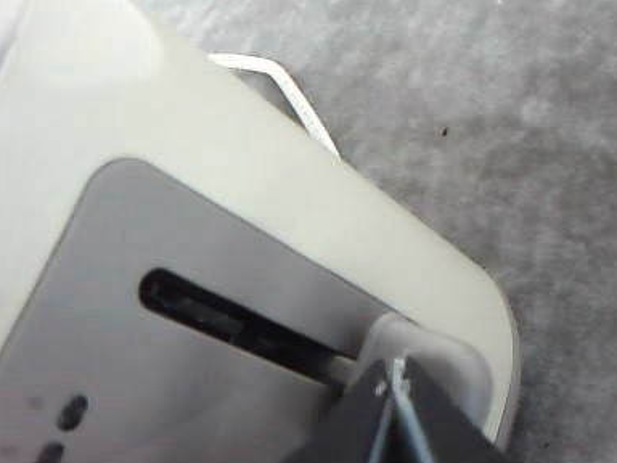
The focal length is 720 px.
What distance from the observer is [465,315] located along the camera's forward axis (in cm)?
18.4

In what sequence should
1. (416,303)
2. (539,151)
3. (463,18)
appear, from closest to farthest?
(416,303), (539,151), (463,18)

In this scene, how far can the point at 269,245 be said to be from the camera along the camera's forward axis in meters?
0.137

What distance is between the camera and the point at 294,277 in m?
0.142

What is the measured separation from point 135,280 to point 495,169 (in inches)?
6.50

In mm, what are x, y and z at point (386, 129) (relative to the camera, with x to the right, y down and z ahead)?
(32, -43, 300)

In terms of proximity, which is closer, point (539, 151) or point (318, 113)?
point (539, 151)

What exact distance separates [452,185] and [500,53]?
57mm

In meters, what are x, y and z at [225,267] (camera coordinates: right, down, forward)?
(-0.015, 0.006, 0.131)

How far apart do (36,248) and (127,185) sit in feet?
0.054

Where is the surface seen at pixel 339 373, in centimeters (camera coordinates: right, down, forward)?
(0.7, 3.0, 15.5)

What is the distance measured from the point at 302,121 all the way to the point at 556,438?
7.49 inches

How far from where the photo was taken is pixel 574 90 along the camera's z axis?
0.799 ft

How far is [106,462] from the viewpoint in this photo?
0.123 meters

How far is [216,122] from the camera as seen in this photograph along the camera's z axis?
0.132 m

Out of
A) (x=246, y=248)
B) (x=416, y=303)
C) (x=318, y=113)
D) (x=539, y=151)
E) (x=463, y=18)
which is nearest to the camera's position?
(x=246, y=248)

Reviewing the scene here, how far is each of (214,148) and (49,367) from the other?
0.044 meters

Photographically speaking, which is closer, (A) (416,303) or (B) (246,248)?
(B) (246,248)

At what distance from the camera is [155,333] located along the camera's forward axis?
0.124m

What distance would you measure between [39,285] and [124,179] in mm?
20

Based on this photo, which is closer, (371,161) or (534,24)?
(534,24)

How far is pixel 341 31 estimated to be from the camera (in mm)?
351

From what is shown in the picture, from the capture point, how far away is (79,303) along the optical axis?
115mm
